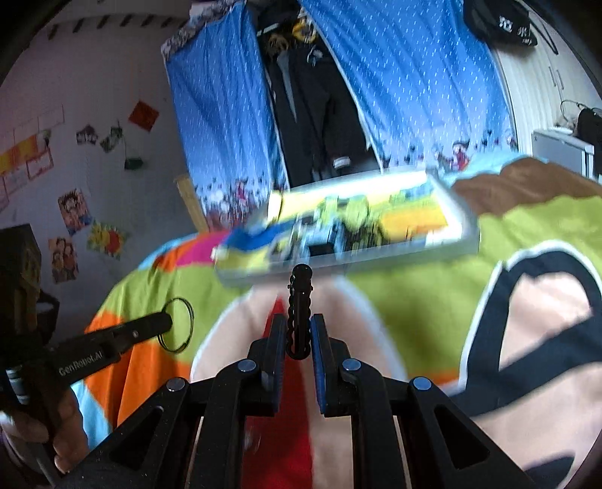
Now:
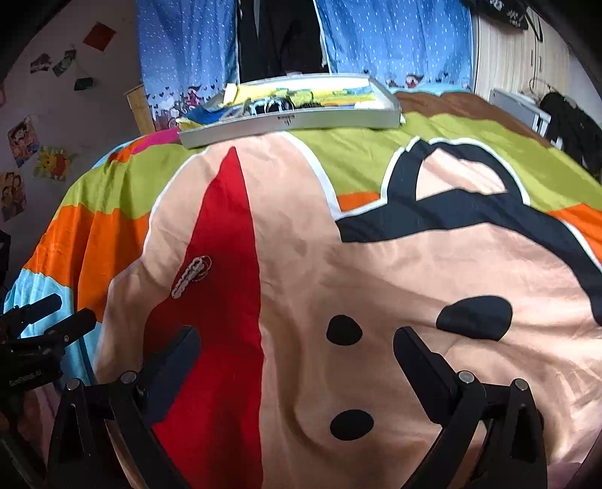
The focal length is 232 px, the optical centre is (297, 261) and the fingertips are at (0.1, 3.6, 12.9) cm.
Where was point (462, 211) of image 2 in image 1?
[547, 366]
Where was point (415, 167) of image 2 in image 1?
[501, 320]
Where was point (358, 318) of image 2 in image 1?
out of view
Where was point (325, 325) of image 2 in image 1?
out of view
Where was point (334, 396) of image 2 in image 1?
out of view
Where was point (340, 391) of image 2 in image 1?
out of view
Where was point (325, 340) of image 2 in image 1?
out of view
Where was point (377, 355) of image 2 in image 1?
out of view
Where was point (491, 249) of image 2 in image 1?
[569, 405]
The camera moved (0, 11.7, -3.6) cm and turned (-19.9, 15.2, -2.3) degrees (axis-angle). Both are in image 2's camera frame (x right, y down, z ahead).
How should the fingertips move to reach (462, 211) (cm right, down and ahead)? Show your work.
In image 1: (547, 366)
Lens distortion: too large to triangulate
Estimated depth ~ 21.6 cm
Right of the camera ~ 19.4 cm
Down from the camera ~ -5.8 cm
From the fingertips = (right, down, depth) - fingertips = (19.4, -5.8, 21.6) - (0.1, 3.6, 12.9) = (19.3, -9.4, 8.7) cm
If I closed now, would that point be between the fingertips? no
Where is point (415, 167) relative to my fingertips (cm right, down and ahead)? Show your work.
In image 1: (501, 320)
Lens distortion: too large to triangulate
Estimated depth ~ 24.0 cm
Right of the camera ~ 14.4 cm
Down from the camera ~ -11.4 cm
From the fingertips = (right, down, depth) - fingertips = (14.4, -11.4, 24.0) - (0.1, 3.6, 12.9) = (14.3, -15.0, 11.1) cm
If I closed now, would that point be between the fingertips? no
